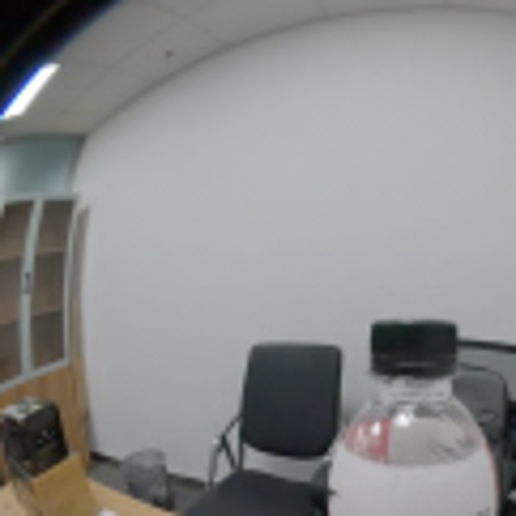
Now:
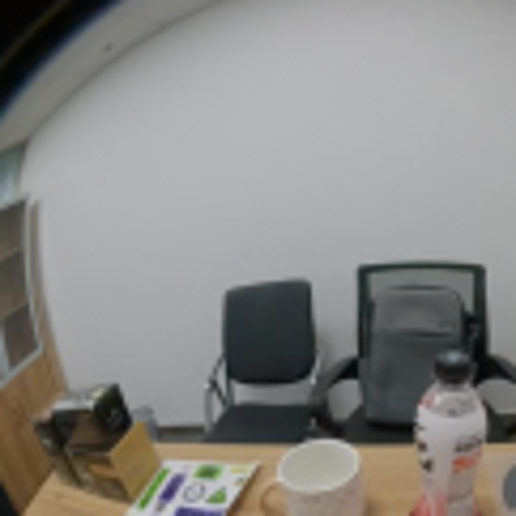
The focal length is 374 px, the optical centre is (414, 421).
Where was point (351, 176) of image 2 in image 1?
[400, 239]
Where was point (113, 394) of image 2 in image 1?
[52, 415]
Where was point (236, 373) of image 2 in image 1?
[250, 436]
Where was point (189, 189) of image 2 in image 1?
[232, 230]
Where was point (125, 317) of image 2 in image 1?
[153, 353]
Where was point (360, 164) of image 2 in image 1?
[410, 226]
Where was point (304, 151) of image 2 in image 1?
[353, 205]
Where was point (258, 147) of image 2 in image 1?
[305, 195]
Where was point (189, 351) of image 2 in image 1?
[211, 404]
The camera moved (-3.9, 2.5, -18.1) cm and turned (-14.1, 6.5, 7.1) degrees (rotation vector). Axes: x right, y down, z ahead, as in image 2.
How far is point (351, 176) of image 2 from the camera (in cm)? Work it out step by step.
Same point in image 1: (400, 239)
Lens distortion: too large to triangulate
Estimated depth ≈ 124.4 cm
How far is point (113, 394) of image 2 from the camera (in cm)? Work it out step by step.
Same point in image 1: (52, 415)
Lens distortion: too large to triangulate
Estimated depth ≈ 39.0 cm
